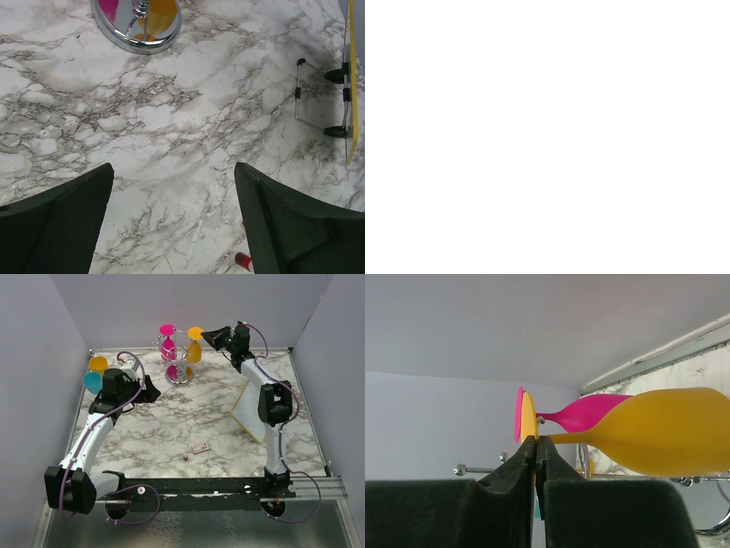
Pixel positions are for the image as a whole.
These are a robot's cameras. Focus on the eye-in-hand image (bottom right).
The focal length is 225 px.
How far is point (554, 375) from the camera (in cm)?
66.1
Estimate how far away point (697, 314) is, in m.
0.291
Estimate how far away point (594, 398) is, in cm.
30.6
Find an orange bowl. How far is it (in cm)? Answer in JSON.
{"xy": [661, 431], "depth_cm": 16.6}
